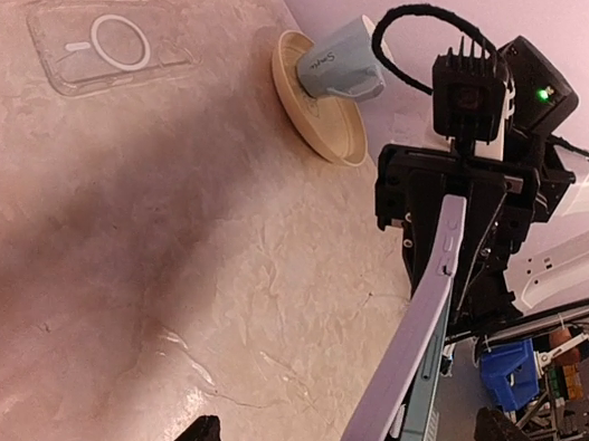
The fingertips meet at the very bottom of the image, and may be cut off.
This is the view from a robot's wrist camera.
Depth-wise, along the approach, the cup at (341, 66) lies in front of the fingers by 42 centimetres.
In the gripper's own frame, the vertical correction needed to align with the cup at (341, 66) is 8 centimetres up.
